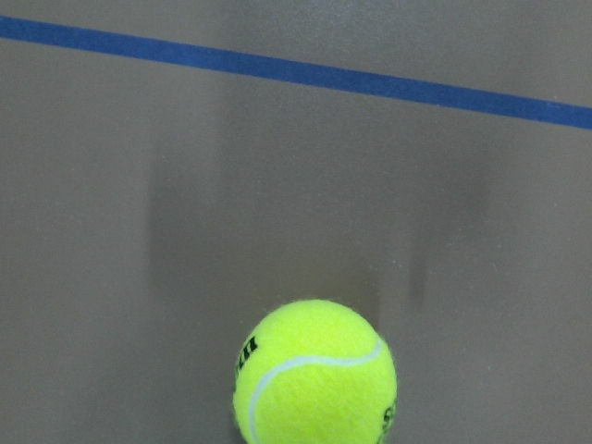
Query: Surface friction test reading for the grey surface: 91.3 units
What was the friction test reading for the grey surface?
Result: 91.3 units
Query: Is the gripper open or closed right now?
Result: Can't tell, no gripper is visible
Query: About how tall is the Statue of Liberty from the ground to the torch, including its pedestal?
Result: About 93 metres
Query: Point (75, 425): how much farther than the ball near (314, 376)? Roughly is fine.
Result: That's about 67 millimetres.
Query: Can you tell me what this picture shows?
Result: A bright yellow-green tennis ball sits on a plain grey surface, with a blue stripe running across above it.
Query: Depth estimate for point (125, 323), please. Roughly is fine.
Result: Its depth is about 216 millimetres.
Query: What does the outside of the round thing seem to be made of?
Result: Fuzzy felt
